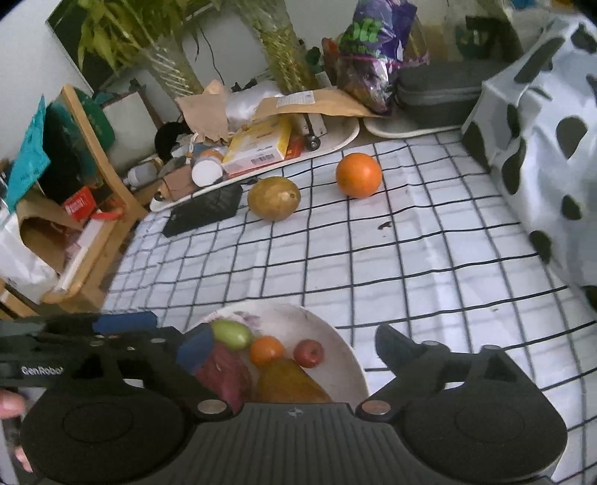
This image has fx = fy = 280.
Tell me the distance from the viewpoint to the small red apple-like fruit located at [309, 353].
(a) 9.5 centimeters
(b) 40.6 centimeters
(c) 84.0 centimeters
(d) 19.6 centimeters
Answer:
d
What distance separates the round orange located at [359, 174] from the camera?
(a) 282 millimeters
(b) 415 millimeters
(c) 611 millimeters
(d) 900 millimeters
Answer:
a
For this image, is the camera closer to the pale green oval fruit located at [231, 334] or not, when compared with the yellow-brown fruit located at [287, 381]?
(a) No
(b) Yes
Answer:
a
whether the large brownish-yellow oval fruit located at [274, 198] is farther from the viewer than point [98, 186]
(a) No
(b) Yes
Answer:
a
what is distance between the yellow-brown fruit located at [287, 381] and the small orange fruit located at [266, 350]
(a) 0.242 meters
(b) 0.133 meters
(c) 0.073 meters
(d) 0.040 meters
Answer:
d
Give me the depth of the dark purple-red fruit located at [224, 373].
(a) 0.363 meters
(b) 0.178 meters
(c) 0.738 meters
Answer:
b
